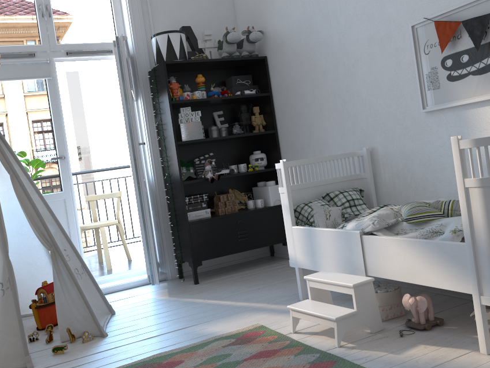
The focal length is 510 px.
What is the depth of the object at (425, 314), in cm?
230.8
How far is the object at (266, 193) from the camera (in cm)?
428.3
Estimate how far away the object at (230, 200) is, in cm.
422.7
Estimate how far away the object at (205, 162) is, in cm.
419.7
